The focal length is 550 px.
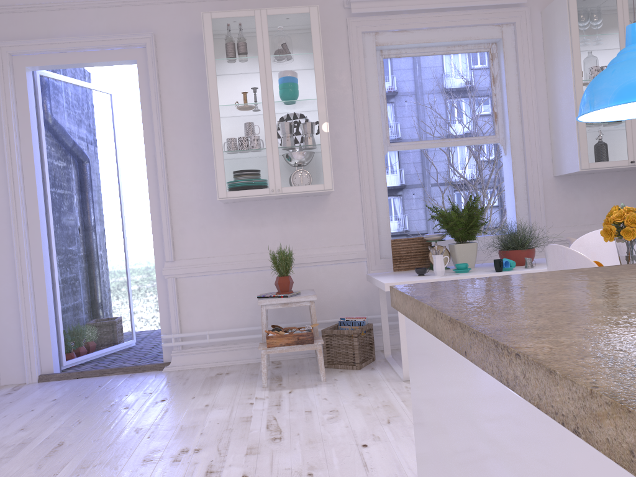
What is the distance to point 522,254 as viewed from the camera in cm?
362

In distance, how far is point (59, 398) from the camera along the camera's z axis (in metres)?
3.65

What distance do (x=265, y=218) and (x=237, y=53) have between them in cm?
122

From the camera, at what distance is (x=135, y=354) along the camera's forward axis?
192 inches

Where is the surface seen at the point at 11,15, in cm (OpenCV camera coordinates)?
(-229, -167, 412)

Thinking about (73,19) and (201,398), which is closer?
(201,398)

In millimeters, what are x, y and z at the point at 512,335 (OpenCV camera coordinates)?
(214, 107, 605)

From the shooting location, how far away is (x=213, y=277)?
167 inches

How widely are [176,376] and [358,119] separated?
2360mm

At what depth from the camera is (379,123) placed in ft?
14.2

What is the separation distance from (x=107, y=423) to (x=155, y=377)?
3.15 feet

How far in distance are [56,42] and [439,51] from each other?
295cm

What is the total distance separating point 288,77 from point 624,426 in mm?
3728

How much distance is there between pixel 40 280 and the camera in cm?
421

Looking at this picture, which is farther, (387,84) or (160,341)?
(160,341)

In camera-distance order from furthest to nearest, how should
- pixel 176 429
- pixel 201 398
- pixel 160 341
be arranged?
pixel 160 341
pixel 201 398
pixel 176 429

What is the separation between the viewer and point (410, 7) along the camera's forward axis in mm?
4212

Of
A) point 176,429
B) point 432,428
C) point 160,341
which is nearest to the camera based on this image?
point 432,428

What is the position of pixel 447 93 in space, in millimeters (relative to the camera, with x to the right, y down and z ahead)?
(1053, -1179, 4479)

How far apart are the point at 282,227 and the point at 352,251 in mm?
571

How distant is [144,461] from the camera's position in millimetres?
2474

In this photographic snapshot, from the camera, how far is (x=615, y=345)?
0.53 meters

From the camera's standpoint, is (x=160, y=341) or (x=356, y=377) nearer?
(x=356, y=377)
